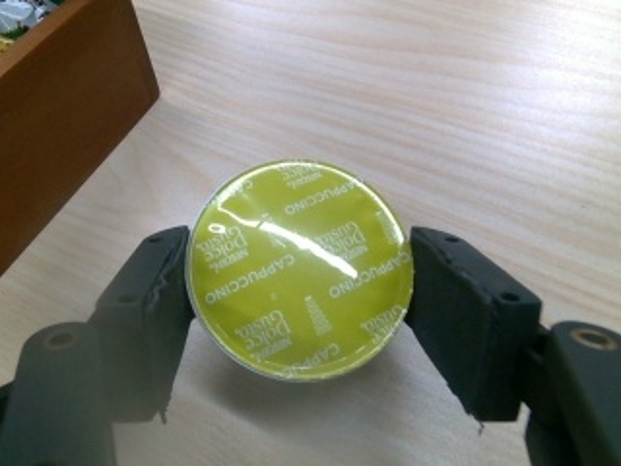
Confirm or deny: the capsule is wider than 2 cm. yep
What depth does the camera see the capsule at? about 8.7 cm
